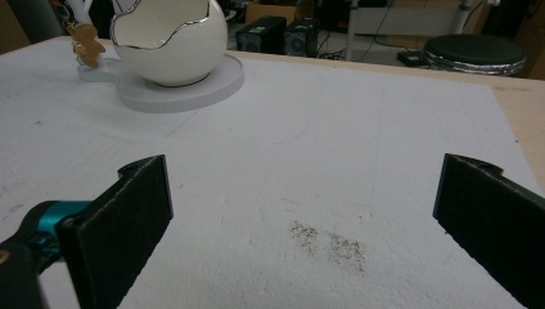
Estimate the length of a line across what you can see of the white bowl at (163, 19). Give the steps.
Actual size ≈ 12.4 cm
Edges: (113, 43), (225, 43)
Size in the image = 225 − 113 = 112 px
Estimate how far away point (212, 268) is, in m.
0.173
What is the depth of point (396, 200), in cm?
21.0
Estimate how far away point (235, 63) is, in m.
0.399
